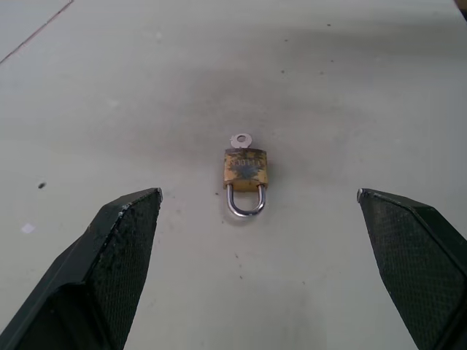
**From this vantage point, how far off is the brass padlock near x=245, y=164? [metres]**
about 0.159 m

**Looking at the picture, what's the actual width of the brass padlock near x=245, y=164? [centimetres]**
about 2.3 cm

